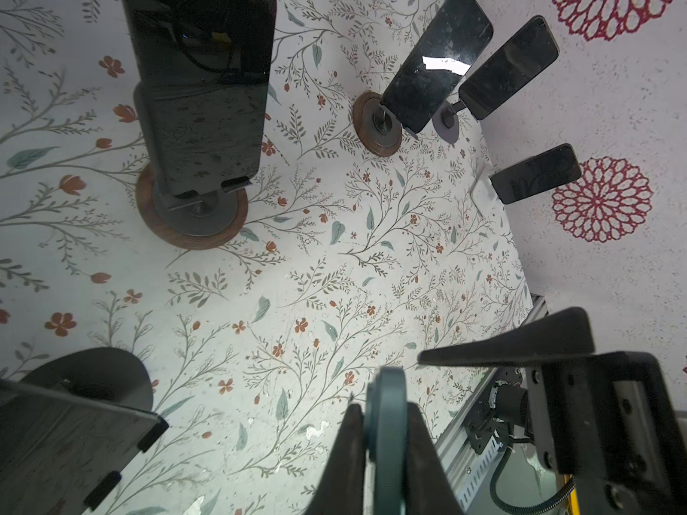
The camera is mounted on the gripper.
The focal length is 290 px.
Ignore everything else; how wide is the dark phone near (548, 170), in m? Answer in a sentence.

The dark phone near (548, 170) is approximately 0.068 meters in width.

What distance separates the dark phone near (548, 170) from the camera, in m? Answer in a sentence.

The camera is separated from the dark phone near (548, 170) by 0.526 meters.

